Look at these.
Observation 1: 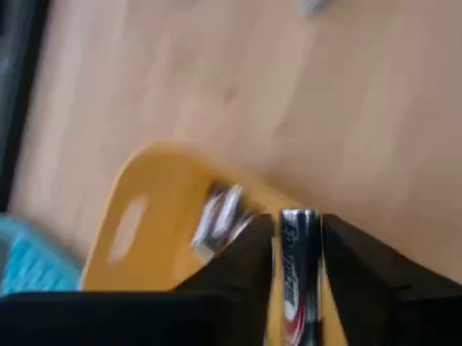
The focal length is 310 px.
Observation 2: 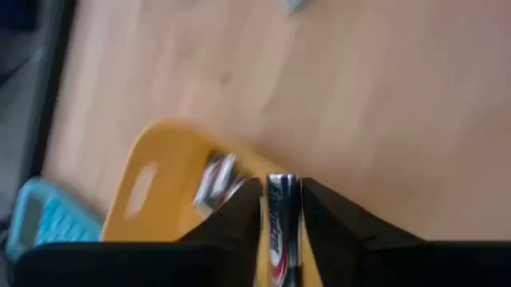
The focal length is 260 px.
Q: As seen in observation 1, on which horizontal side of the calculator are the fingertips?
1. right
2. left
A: 1.
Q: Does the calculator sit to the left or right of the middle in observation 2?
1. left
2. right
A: 1.
